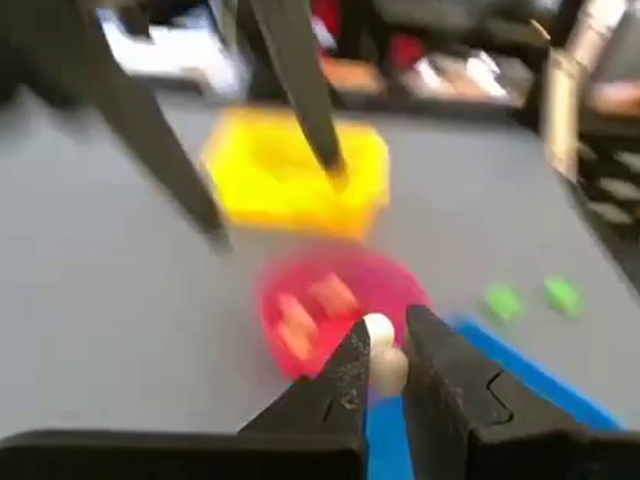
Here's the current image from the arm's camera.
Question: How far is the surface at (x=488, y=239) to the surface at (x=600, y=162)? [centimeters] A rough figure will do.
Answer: 35

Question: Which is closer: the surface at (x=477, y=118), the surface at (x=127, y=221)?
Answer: surface at (x=127, y=221)

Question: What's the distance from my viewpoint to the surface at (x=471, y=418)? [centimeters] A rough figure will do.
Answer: 6

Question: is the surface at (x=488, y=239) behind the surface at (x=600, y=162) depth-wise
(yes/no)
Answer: No

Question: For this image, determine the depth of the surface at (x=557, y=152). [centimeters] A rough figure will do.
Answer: 65

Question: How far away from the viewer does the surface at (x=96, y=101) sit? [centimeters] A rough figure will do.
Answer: 14

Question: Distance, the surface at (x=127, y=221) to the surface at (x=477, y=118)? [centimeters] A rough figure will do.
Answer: 49

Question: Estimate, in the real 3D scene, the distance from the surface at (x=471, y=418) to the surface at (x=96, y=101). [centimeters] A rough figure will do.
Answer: 13

